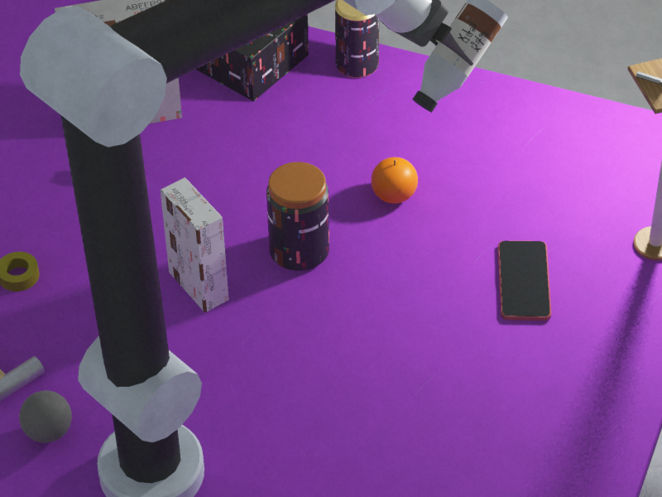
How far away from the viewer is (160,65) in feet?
6.530

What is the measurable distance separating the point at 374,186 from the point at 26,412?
61.1 cm

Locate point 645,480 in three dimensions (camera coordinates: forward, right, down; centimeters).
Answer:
(358.5, 56.8, 41.8)

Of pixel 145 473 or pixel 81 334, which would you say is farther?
pixel 81 334

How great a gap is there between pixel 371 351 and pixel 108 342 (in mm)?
489

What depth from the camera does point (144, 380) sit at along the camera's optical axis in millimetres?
2326

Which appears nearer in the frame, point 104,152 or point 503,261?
point 104,152

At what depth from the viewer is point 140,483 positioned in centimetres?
247.6

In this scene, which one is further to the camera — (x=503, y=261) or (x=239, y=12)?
(x=503, y=261)

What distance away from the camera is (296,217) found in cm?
267.0

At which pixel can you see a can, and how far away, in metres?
(356,41), 2.959 metres

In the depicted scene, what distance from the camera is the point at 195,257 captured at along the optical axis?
2.637m

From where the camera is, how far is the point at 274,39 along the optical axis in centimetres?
294.9

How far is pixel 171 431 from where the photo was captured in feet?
7.855

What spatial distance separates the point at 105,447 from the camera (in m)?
2.514

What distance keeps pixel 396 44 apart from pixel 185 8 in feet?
7.675

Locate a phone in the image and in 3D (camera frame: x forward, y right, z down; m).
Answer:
[524,281], at (2.729, 0.265, 0.045)

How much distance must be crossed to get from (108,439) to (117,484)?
0.071 metres

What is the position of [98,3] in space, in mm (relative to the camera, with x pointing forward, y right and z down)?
(2832, -332, -348)
